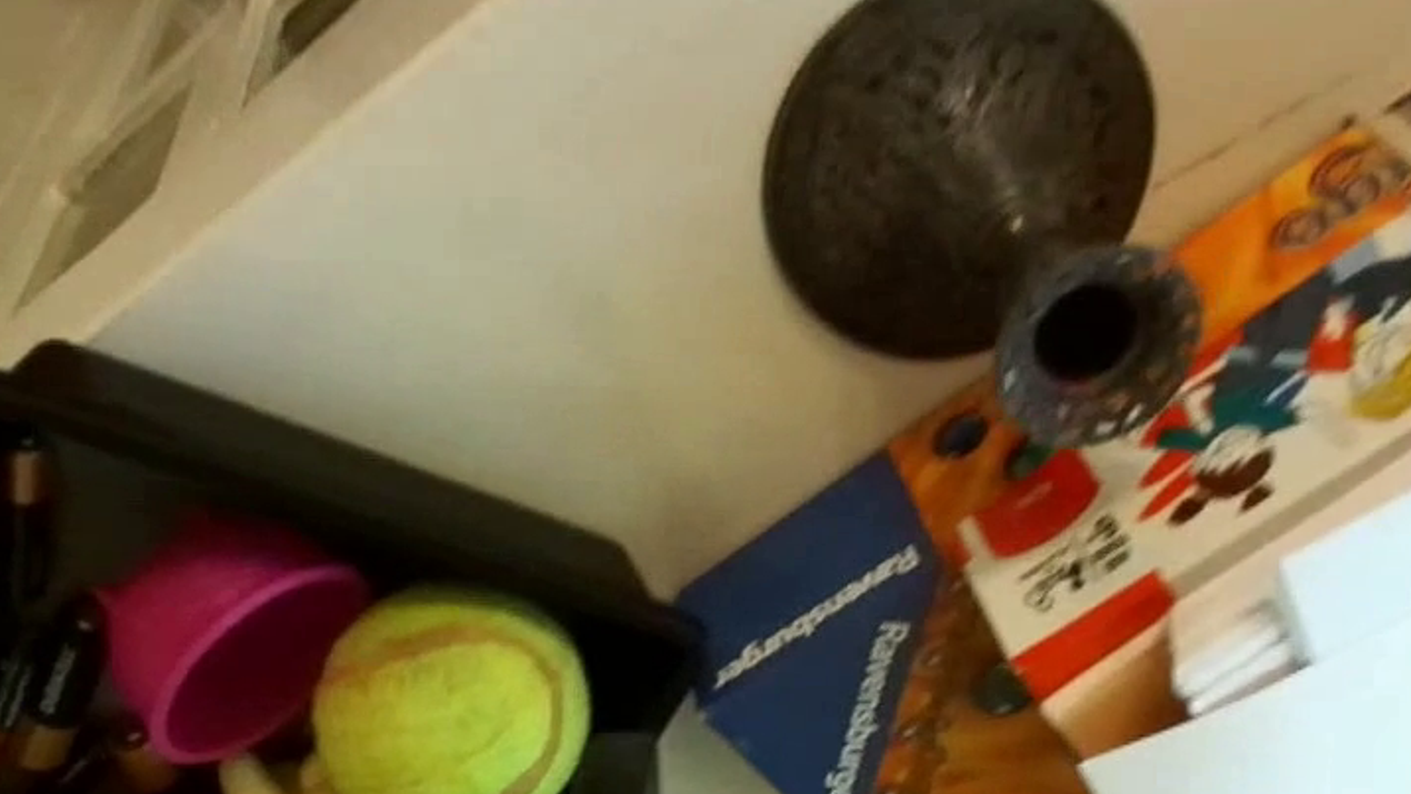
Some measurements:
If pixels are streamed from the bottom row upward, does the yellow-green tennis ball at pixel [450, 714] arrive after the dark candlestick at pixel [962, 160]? No.
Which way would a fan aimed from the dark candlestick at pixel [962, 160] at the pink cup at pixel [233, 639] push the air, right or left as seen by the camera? Left.
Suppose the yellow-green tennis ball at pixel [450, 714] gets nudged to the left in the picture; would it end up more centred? No.
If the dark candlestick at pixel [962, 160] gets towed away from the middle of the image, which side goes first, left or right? Right.
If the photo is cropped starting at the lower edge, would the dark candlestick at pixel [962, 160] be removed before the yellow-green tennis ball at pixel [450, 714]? No.
